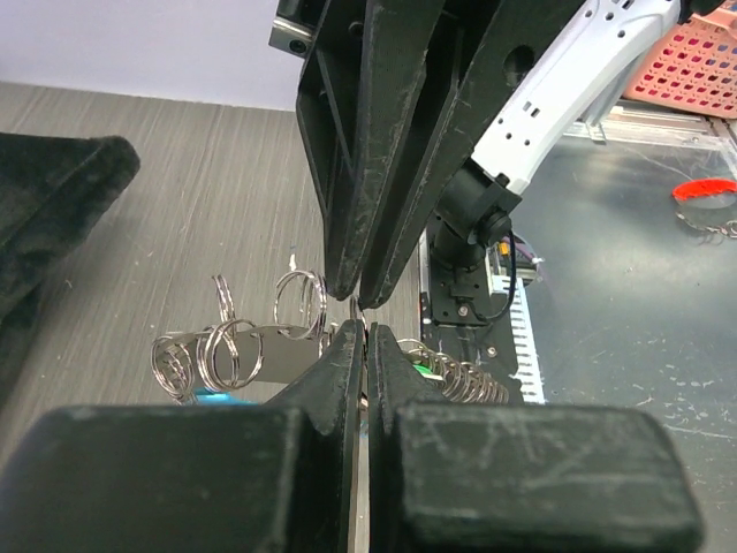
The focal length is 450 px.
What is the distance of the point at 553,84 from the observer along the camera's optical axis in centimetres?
40.3

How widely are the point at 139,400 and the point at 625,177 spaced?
71.5cm

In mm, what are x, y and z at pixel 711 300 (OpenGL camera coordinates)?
(436, -28, -569)

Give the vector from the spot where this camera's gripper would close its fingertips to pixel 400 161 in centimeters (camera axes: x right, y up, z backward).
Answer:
(1.1, 5.1, 1.7)

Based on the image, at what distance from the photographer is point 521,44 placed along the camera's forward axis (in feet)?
0.37

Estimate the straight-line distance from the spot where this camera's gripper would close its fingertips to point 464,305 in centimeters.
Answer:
38.9

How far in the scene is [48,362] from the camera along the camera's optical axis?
0.45 m

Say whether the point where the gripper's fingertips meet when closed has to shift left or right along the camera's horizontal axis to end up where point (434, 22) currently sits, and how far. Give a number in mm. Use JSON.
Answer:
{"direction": "right", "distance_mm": 18}

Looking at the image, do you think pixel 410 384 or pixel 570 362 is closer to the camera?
pixel 410 384

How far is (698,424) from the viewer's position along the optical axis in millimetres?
477

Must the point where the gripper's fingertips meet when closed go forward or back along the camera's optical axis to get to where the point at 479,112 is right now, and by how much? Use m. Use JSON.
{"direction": "back", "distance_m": 0.027}

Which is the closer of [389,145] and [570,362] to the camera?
[389,145]

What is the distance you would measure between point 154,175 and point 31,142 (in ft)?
0.69

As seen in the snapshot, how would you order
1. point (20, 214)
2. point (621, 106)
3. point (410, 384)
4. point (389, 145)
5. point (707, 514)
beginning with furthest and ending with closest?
point (621, 106)
point (707, 514)
point (20, 214)
point (389, 145)
point (410, 384)

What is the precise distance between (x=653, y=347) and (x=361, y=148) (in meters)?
0.54

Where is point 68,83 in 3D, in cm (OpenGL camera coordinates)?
(-47.4, 30.7, -70.4)

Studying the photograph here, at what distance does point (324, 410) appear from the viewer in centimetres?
7.5

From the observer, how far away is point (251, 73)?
69.2 cm

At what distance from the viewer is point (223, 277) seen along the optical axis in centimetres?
52.4

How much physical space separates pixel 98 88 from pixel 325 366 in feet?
2.59

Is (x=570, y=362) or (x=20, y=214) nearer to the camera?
(x=20, y=214)

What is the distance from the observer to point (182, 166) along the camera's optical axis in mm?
611

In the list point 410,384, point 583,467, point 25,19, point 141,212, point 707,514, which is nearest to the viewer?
point 583,467

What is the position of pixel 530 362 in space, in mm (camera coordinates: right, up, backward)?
(179, -93, -499)

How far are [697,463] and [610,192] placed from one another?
0.38 meters

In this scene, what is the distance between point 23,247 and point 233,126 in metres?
0.36

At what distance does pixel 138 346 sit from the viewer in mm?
468
